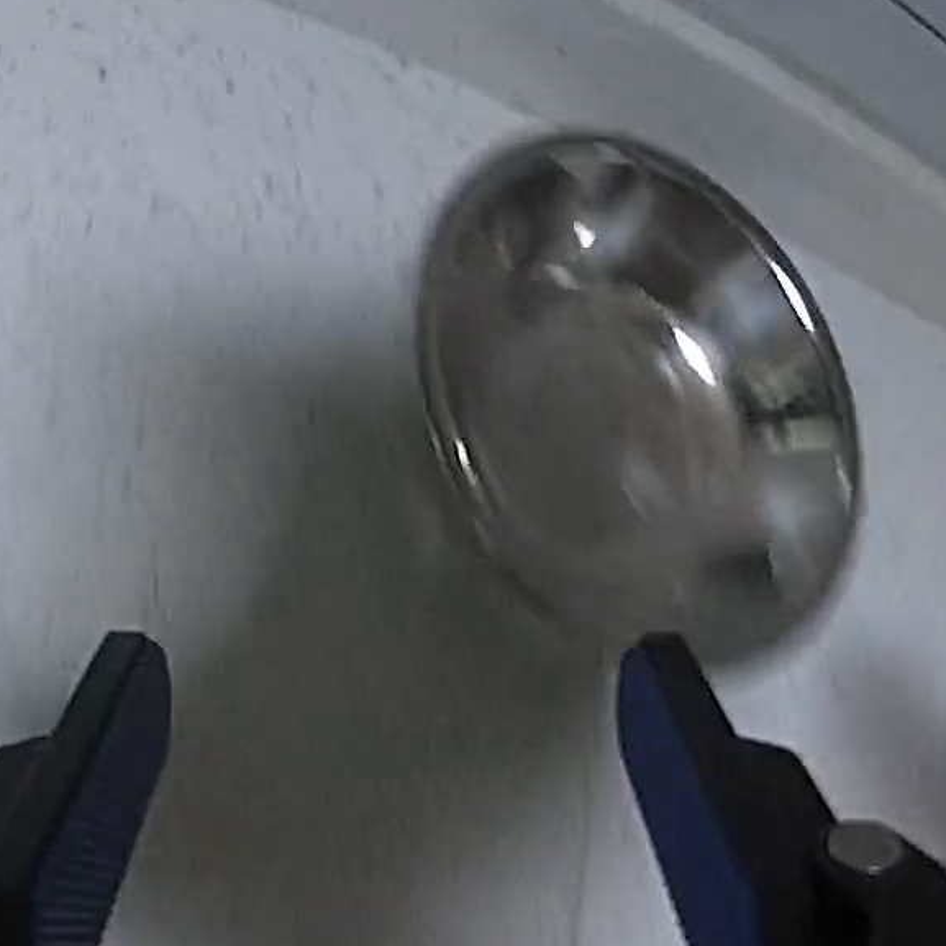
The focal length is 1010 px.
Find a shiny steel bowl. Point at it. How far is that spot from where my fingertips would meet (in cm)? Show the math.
Where the fingertips would meet: at (398, 646), depth ≈ 13.1 cm
Shiny steel bowl: at (641, 418), depth ≈ 23.5 cm
Forward = object depth - fingertip depth = 23.5 - 13.1 = 10.4 cm
Right of the fingertips ≈ 5.8 cm
Down from the fingertips ≈ -2.6 cm
Straight-line distance = sqrt(forward^2 + right^2 + down^2) = sqrt(10.4^2 + 5.8^2 + (-2.6)^2) = 12.2 cm
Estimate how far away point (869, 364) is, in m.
0.306
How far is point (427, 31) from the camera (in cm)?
24.1
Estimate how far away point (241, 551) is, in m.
0.192
